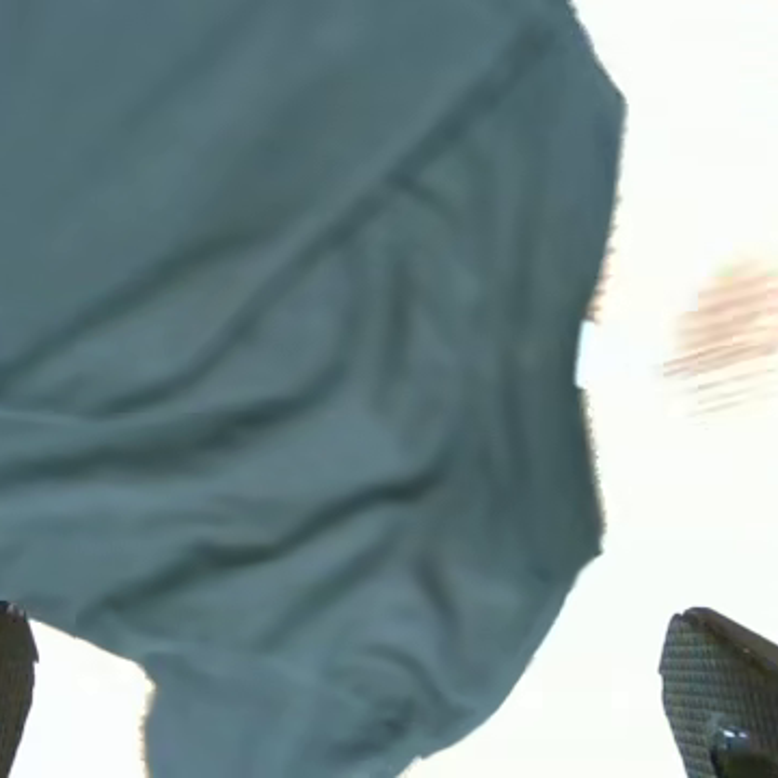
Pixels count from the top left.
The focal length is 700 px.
**Robot, how far are your fingertips from the small white tag at (586, 355)? I need it in centimetres.**
21.1 centimetres

